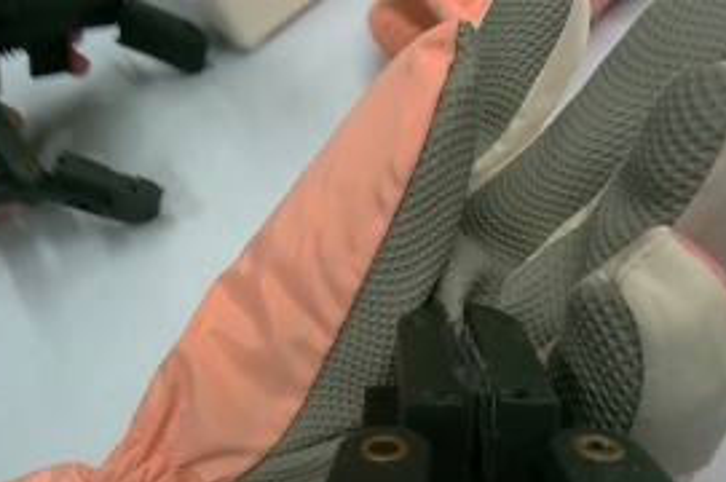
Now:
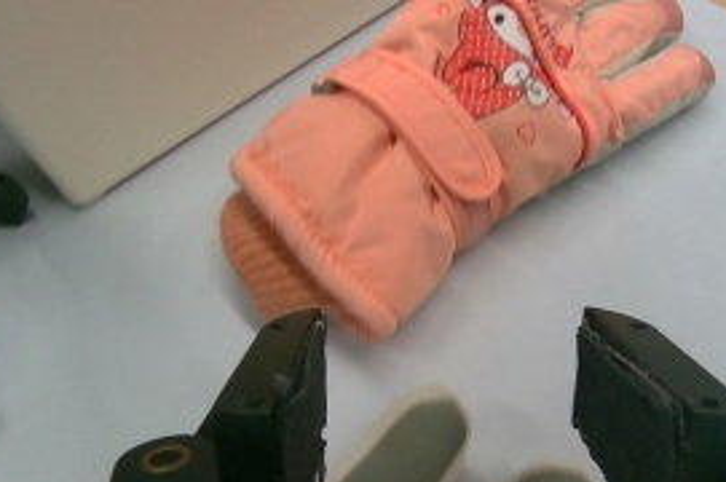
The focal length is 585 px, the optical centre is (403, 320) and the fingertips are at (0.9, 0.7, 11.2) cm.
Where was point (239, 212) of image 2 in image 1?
[385, 5]
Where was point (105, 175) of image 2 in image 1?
[269, 20]
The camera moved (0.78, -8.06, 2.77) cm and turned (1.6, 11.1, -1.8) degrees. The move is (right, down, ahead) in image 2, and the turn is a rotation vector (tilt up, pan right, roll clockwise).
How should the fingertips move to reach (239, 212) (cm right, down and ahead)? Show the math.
Match in image 1: (385, 5)
Lens distortion: small
Without the rotation = (385, 5) rotated by (-1.6, -11.1, 1.8) degrees = (280, 17)
Disparity in y = 17 - 212 = -195 px
Pixels from centre = 17 - 320 = -303 px
Depth = (focal length × move down - pixels from centre × move ahead) / disparity = (585 × (-8.06) - (-303) × 2.77) / (-195) = (-4715.1 - (-839.31)) / (-195) = -3875.79 / (-195) = 19.9 cm
Right of the camera = (x - centre x) × depth / focal length = (239 - 403) × 19.9 / 585 = -5.6 cm
Down from the camera = (y - centre y) × depth / focal length = (212 - 320) × 19.9 / 585 = -3.7 cm
Offset = (right, down, depth) - fingertips = (-5.6, -3.7, 19.9) - (0.9, 0.7, 11.2) = (-6.5, -4.4, 8.7) cm
Between the fingers? no
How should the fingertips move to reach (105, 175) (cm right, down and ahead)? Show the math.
Match in image 1: (269, 20)
Lens distortion: small
Without the rotation = (269, 20) rotated by (-1.6, -11.1, 1.8) degrees = (156, 16)
Disparity in y = 16 - 175 = -159 px
Pixels from centre = 16 - 320 = -304 px
Depth = (focal length × move down - pixels from centre × move ahead) / disparity = (585 × (-8.06) - (-304) × 2.77) / (-159) = (-4715.1 - (-842.08)) / (-159) = -3873.02 / (-159) = 24.4 cm
Right of the camera = (x - centre x) × depth / focal length = (105 - 403) × 24.4 / 585 = -12.4 cm
Down from the camera = (y - centre y) × depth / focal length = (175 - 320) × 24.4 / 585 = -6.0 cm
Offset = (right, down, depth) - fingertips = (-12.4, -6.0, 24.4) - (0.9, 0.7, 11.2) = (-13.3, -6.7, 13.2) cm
Between the fingers? no
